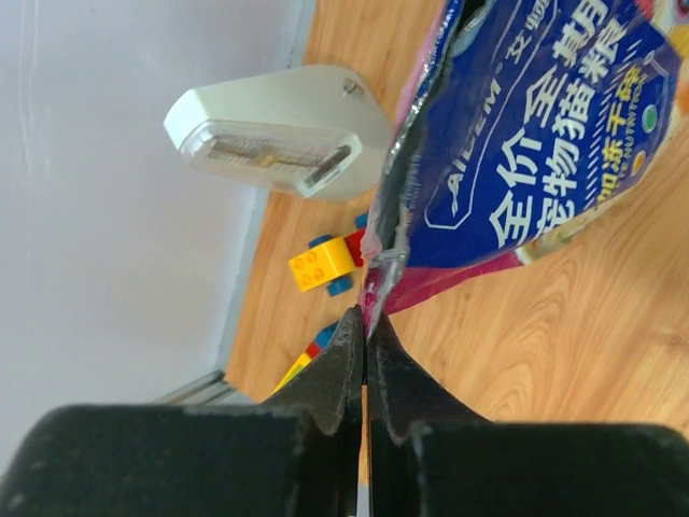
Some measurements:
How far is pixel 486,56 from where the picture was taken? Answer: 11.3 cm.
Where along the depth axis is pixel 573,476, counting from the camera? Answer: 3.1 cm.
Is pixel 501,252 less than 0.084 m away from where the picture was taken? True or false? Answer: False.
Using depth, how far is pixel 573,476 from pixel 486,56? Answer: 10.6 cm.
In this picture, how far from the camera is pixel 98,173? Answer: 39.5 cm.
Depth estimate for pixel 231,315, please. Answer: 62.0 cm.
